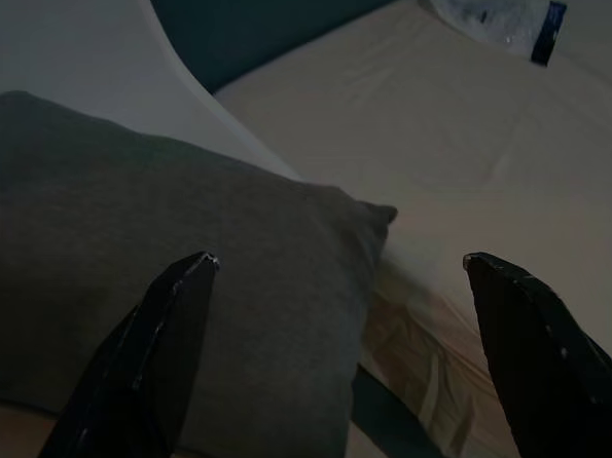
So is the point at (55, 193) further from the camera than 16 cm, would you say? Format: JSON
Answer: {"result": true}
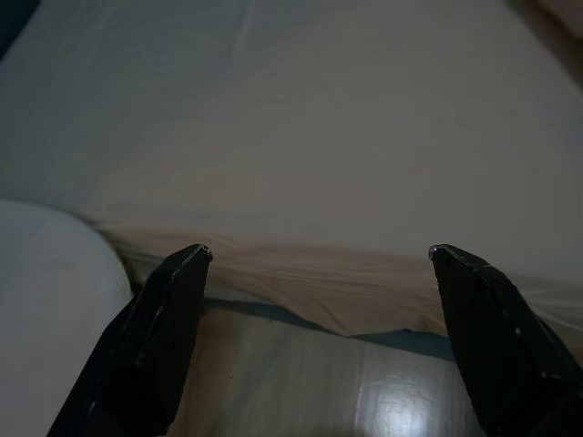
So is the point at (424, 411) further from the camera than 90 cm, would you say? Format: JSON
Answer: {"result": false}
